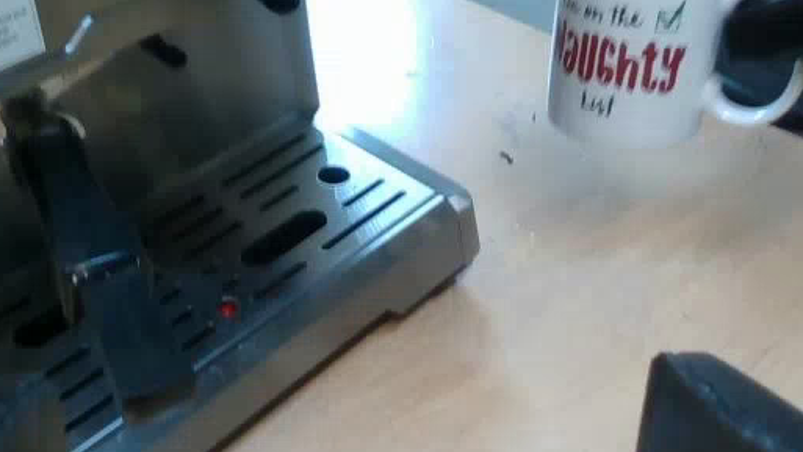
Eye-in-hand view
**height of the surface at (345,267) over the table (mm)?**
54

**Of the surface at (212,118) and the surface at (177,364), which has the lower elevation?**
surface at (212,118)

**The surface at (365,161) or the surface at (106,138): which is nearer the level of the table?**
surface at (365,161)

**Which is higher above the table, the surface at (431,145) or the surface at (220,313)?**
surface at (220,313)

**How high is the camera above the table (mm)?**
384

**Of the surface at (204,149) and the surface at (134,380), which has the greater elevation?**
surface at (134,380)

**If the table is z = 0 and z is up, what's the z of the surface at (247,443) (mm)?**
0

